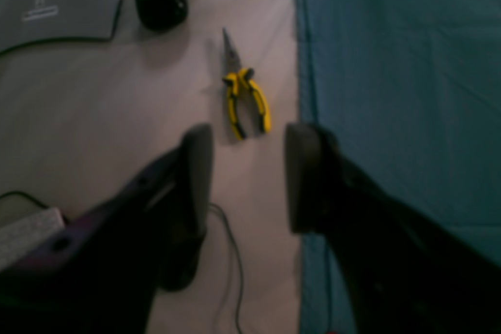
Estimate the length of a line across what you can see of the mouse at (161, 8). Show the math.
True size ~ 7.4 cm
Endpoints: (137, 8), (188, 8)
Apparent size = 188 - 137 = 51 px
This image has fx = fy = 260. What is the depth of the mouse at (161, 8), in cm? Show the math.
Distance from the camera = focal length * true size / apparent size = 260 * 7.4 / 51 = 37.7 cm
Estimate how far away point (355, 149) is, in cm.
33.8
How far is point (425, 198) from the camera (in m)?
0.318
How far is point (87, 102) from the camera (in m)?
0.413
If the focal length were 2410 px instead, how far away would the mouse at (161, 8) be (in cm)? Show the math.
Distance from the camera = focal length * true size / apparent size = 2410 * 7.4 / 51 = 349.7 cm
